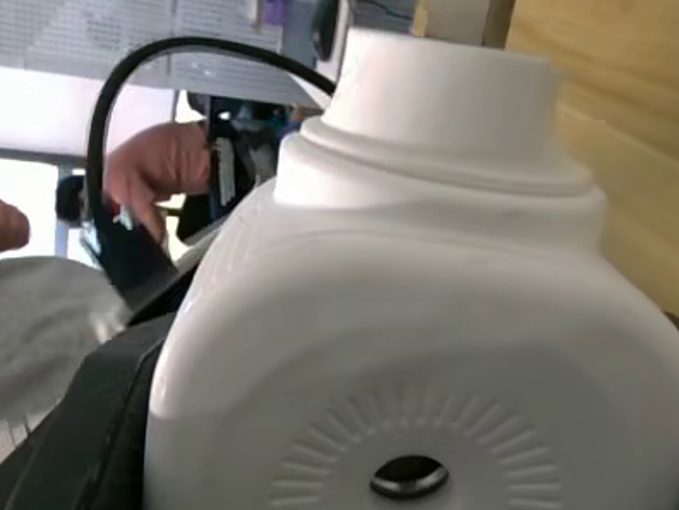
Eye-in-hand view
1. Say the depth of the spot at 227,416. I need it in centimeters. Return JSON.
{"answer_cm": 6.3}
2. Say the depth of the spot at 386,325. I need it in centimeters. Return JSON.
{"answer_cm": 6.2}
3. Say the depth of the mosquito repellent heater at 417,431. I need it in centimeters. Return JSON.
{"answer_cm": 6.6}
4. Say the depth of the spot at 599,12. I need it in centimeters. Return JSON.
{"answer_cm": 39.6}
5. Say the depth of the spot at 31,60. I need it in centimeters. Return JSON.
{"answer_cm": 127.8}
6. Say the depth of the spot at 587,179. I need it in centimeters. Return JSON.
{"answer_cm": 6.9}
